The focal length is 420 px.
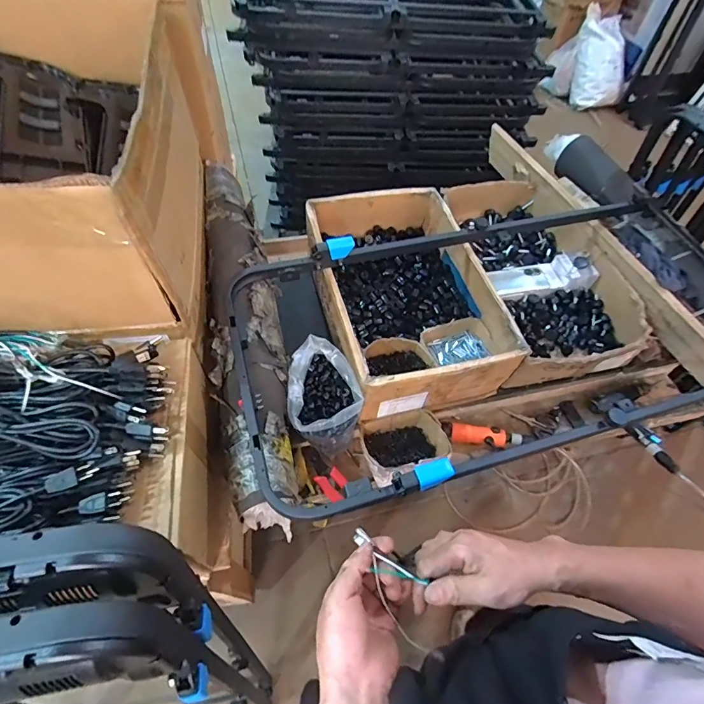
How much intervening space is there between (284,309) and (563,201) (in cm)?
82.0

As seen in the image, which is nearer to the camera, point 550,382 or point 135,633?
point 135,633

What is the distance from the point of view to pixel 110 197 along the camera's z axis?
1.549ft

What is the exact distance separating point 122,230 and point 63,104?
485 millimetres

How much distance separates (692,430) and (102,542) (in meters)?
2.100

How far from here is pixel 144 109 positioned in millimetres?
572

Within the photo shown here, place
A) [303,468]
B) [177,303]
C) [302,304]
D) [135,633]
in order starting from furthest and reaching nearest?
[302,304]
[303,468]
[177,303]
[135,633]

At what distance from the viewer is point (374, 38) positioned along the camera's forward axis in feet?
4.576

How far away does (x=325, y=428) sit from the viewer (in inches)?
28.51

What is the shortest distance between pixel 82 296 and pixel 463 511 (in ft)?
4.374

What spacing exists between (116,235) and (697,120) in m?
1.229

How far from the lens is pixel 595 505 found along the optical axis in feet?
5.397

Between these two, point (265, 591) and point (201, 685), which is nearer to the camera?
point (201, 685)

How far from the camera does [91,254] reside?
1.779 feet

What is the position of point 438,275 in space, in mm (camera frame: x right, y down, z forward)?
(221, -195, 1057)

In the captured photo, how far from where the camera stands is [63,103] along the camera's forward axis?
0.775m

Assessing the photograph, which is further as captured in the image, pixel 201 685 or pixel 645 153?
pixel 645 153

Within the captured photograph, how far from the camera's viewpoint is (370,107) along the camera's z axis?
157.9cm

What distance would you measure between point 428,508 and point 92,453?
118.3cm

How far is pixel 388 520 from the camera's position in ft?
4.811

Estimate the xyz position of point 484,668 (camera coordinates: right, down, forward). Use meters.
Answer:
(0.124, 0.296, 0.389)

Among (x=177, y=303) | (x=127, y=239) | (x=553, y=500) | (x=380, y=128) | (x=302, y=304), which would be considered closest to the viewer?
(x=127, y=239)

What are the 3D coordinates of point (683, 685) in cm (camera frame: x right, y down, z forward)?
(21.6, 21.7, 27.0)
